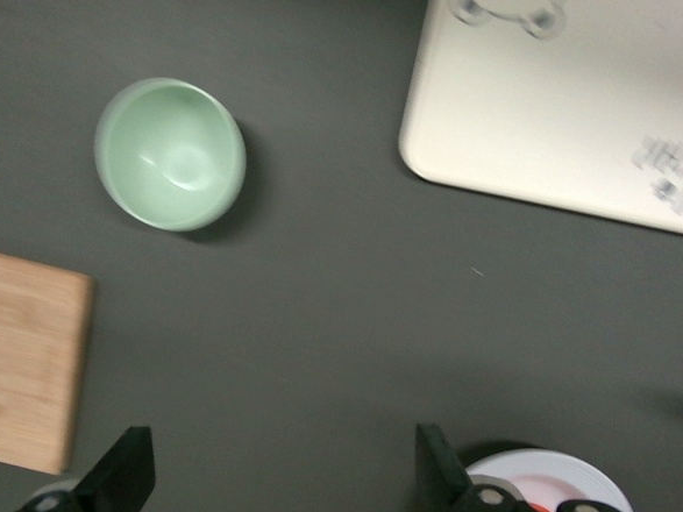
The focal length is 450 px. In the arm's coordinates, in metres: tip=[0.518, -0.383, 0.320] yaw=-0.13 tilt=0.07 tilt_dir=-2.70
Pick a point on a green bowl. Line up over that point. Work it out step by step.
Green bowl: at (171, 153)
Spot straight below the gripper: (321, 304)
Error right in the picture ≈ -0.151 m
Error up in the picture ≈ 0.161 m
Picture right, in the arm's axes = (cos(yaw), sin(yaw)) = (cos(-0.13), sin(-0.13)) = (0.992, -0.130)
Picture up, in the arm's axes = (-sin(yaw), cos(yaw)) = (0.130, 0.992)
Move = error right × picture right + error up × picture up = -0.151 × (0.992, -0.130) + 0.161 × (0.130, 0.992) = (-0.129, 0.179) m
Target = tip + move = (0.518, -0.383) + (-0.129, 0.179) = (0.389, -0.204) m
Distance to move = √((-0.129)² + 0.179²) = 0.221 m
Lined up to begin with (within 0.02 m)? 0.221 ≥ 0.02, so no
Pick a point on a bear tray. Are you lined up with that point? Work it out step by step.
Bear tray: at (554, 105)
Spot straight below the gripper: (321, 304)
Error right in the picture ≈ 0.233 m
Error up in the picture ≈ 0.199 m
Picture right, in the arm's axes = (cos(yaw), sin(yaw)) = (cos(-0.13), sin(-0.13)) = (0.992, -0.130)
Picture up, in the arm's axes = (-sin(yaw), cos(yaw)) = (0.130, 0.992)
Move = error right × picture right + error up × picture up = 0.233 × (0.992, -0.130) + 0.199 × (0.130, 0.992) = (0.257, 0.167) m
Target = tip + move = (0.518, -0.383) + (0.257, 0.167) = (0.775, -0.216) m
Distance to move = √(0.257² + 0.167²) = 0.306 m
Lined up (within 0.02 m)? 0.306 ≥ 0.02, so no
